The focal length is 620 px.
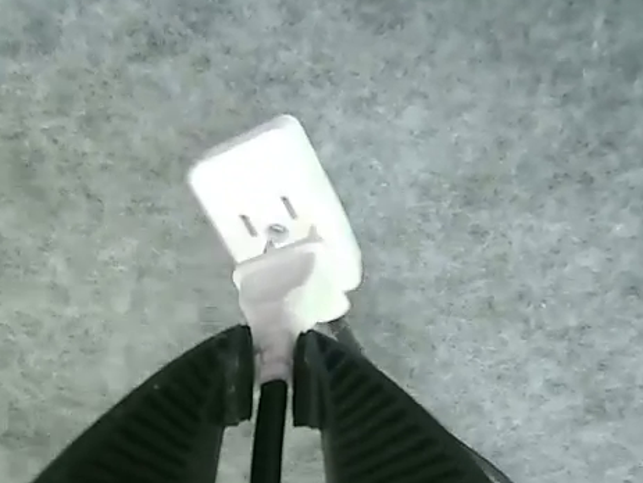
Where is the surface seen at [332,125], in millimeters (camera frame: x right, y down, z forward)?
(3, -32, 171)

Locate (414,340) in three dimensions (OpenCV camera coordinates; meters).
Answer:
(0.029, 0.031, 0.197)

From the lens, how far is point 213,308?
198 mm

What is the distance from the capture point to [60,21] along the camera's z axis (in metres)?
0.164

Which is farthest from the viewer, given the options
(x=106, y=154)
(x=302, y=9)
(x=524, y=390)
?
(x=524, y=390)

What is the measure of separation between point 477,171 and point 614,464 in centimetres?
11.5

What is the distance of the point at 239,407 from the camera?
0.116 meters

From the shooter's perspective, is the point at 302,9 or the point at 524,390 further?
the point at 524,390

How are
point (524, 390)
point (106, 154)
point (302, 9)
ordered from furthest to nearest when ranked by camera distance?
point (524, 390)
point (106, 154)
point (302, 9)

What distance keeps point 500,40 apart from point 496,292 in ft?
0.237

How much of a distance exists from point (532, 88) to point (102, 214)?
126 mm

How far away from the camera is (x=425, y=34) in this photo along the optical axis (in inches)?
6.25

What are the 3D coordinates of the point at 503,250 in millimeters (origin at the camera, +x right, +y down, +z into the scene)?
(53, 3, 182)

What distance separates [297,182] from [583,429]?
0.130m

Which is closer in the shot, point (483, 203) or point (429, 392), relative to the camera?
point (483, 203)

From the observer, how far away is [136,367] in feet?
0.688

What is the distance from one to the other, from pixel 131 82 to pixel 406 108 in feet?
0.246

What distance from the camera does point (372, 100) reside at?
0.167 meters

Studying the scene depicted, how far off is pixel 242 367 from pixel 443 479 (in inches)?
1.82

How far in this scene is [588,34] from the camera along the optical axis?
156 mm

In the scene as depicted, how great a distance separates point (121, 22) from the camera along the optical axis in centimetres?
16.3

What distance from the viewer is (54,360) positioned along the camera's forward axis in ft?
0.692
